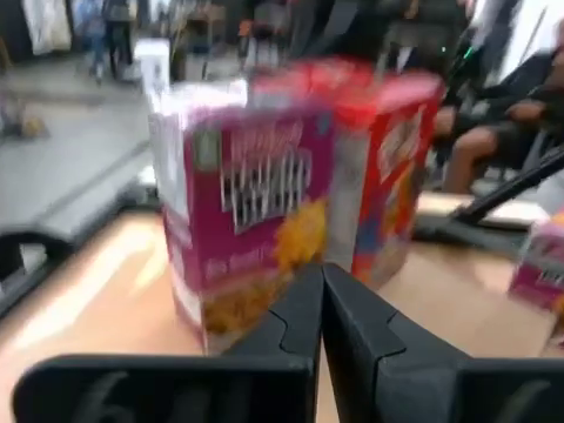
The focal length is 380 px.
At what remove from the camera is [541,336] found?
0.215 meters

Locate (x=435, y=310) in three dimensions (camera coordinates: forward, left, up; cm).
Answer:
(23.0, -9.4, -6.1)

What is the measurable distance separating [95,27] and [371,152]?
5.753 meters

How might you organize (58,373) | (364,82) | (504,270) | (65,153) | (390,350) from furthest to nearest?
(65,153) > (504,270) > (364,82) > (390,350) > (58,373)

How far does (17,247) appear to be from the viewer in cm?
48.6

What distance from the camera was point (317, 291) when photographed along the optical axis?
8.4cm

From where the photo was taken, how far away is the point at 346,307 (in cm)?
7.6

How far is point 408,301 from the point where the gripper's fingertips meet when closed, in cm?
14.9

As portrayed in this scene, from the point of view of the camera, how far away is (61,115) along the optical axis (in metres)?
4.186

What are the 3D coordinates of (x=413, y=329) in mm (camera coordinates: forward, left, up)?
(66, -23, -21)

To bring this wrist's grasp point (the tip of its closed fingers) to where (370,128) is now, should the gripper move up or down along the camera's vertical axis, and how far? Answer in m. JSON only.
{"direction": "up", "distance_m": 0.058}

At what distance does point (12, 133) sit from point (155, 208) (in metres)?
3.746

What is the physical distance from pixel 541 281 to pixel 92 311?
483mm

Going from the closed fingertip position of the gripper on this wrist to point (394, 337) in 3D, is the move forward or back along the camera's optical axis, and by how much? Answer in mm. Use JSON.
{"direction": "back", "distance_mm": 46}

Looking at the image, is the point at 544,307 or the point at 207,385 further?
the point at 544,307

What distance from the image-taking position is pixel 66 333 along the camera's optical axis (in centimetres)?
39.6

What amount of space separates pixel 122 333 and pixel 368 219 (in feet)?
1.038

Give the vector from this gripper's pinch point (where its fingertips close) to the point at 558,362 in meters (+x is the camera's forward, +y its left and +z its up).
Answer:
(-0.074, -0.014, 0.006)

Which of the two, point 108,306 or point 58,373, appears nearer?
point 58,373

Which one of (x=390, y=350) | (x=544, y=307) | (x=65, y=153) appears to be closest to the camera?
(x=390, y=350)

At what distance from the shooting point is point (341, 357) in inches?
3.12

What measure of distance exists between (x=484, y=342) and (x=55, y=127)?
4489mm

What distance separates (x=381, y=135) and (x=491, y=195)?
16.99 inches

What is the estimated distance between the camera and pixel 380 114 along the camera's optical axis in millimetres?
173

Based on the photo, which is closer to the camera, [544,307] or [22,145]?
[544,307]

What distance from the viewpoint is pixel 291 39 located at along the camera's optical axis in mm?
289

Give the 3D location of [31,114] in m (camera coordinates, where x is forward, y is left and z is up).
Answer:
(4.080, 2.672, 1.032)
